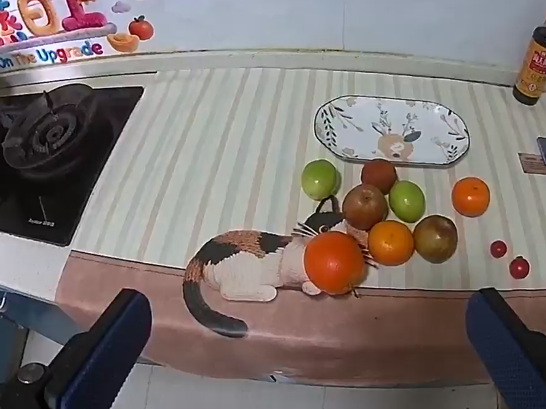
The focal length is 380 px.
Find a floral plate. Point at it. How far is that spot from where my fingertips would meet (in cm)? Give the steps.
Where the fingertips would meet: at (305, 277), depth: about 13.1 cm
Floral plate: at (358, 128), depth: about 67.1 cm
Ahead = object depth - fingertip depth = 67.1 - 13.1 = 54.0 cm
Right of the fingertips: about 9.3 cm
Down from the fingertips: about -12.4 cm
Distance = sqrt(ahead^2 + right^2 + down^2) = sqrt(54.0^2 + 9.3^2 + (-12.4)^2) = 56.2 cm
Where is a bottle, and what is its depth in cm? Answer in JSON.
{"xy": [545, 43], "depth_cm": 60.1}
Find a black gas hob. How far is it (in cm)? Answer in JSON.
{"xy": [22, 173], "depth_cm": 62.7}
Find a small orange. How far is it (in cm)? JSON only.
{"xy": [468, 195], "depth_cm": 54.1}
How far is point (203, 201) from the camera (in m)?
0.593
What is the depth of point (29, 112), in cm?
69.2
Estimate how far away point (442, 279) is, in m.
0.500
